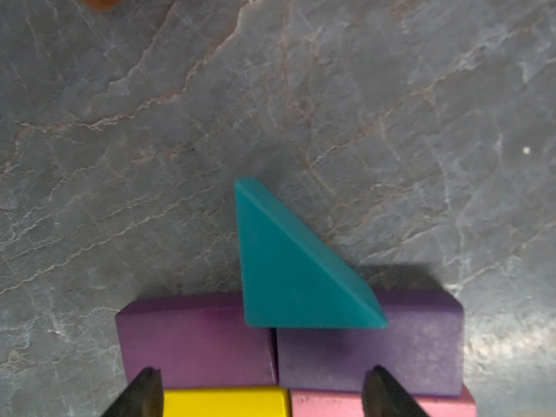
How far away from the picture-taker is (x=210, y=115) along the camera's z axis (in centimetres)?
11.8

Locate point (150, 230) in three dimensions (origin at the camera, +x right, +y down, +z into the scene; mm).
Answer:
(-52, 8, 127)

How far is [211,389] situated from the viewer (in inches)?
4.72

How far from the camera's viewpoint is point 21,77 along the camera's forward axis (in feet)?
0.40

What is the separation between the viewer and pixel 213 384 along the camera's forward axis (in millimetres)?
119

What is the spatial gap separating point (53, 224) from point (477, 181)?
0.17 meters

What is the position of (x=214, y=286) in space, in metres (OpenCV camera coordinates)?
(-0.026, 0.029, 0.128)

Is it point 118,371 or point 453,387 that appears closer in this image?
point 453,387

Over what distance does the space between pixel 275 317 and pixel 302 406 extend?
1.64 inches

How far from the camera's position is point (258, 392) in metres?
0.12

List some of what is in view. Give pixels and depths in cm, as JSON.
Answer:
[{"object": "teal triangle", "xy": [294, 277], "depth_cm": 9.4}]

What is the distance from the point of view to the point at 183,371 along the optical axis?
0.12 m

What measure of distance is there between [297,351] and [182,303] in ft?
0.15

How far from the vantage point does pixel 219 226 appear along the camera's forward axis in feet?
0.41

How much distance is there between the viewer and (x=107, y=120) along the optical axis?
0.12 m

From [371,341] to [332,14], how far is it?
104 mm
